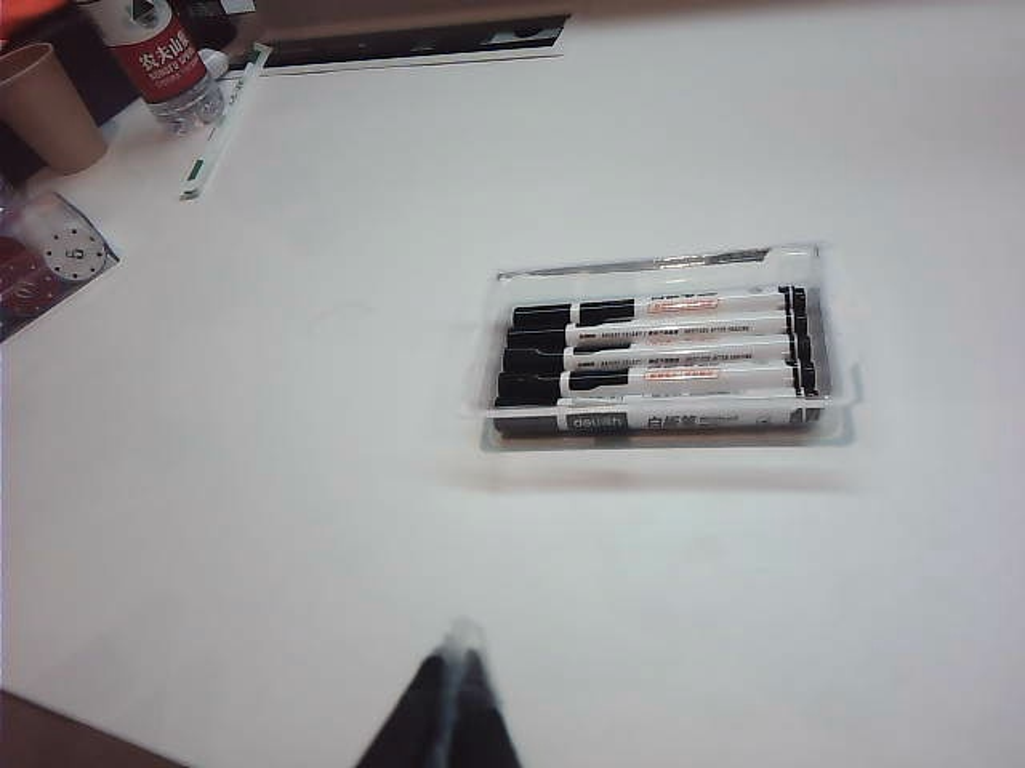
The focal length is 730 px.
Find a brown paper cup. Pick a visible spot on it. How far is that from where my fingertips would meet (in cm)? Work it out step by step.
Where the fingertips would meet: pixel (453, 665), depth ≈ 9.6 cm
Brown paper cup: pixel (44, 111), depth ≈ 63.0 cm
Ahead = object depth − fingertip depth = 63.0 − 9.6 = 53.4 cm
Right of the fingertips ≈ -40.4 cm
Down from the fingertips ≈ -27.1 cm
Straight-line distance = √(ahead² + right² + down²) = √(53.4² + (-40.4)² + (-27.1)²) = 72.2 cm
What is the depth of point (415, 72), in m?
0.642
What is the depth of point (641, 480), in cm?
32.0
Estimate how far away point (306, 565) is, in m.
0.333
